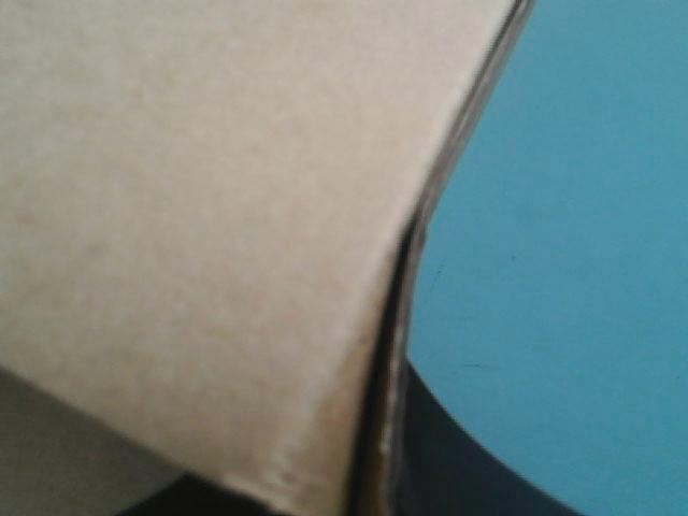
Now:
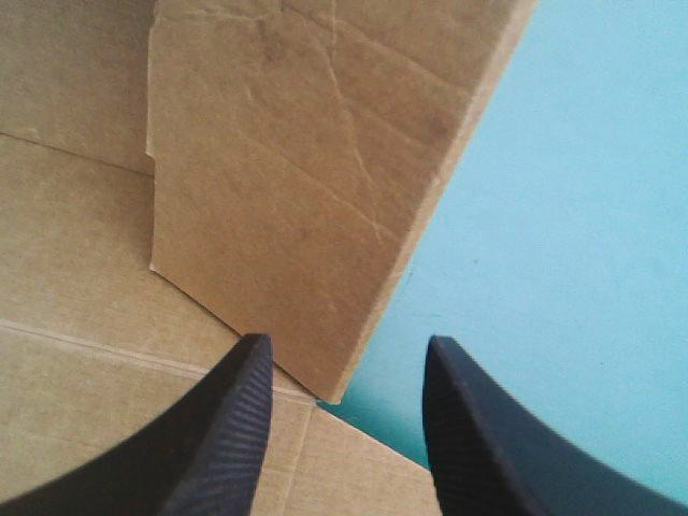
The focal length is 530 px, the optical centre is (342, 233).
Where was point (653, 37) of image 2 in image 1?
out of view
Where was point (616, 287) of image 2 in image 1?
out of view
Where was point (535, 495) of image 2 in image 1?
on the gripper
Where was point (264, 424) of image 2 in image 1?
on the gripper
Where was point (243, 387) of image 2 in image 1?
on the gripper
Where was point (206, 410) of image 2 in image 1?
on the gripper
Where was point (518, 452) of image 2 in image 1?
on the gripper
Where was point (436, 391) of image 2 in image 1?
on the gripper
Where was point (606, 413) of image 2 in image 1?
out of view
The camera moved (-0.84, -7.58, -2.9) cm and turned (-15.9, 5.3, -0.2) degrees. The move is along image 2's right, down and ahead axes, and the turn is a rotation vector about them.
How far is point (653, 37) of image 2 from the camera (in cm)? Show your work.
Match in image 1: out of view, so can't triangulate
Depth by eye ≈ 30.7 cm
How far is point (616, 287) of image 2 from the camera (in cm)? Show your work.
Match in image 1: out of view, so can't triangulate
Depth by eye ≈ 29.5 cm
